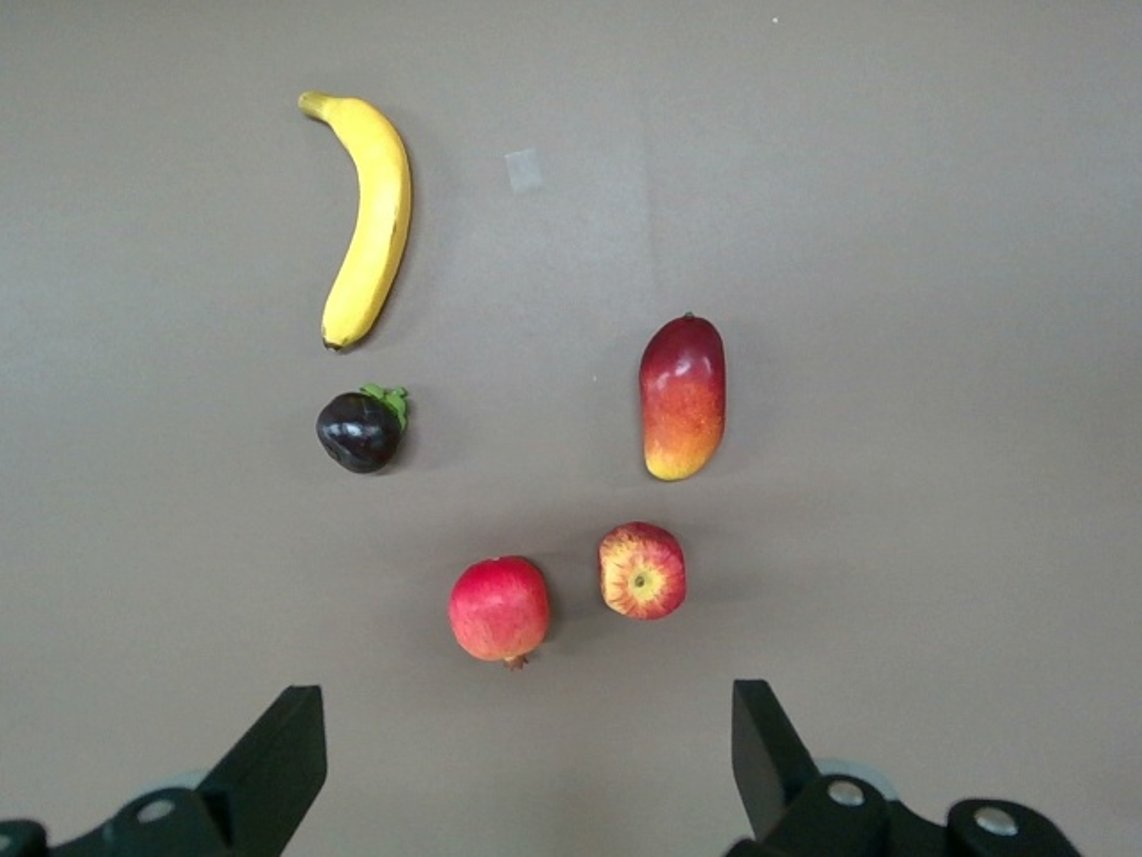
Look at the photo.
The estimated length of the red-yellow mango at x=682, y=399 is 119 millimetres.
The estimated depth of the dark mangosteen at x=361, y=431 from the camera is 504 millimetres.
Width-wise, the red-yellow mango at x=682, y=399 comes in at 61 millimetres.
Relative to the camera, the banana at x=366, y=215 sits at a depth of 496 millimetres.
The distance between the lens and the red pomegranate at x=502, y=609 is 504 millimetres.
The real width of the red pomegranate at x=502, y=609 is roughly 76 millimetres.
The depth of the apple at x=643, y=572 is 498 millimetres.
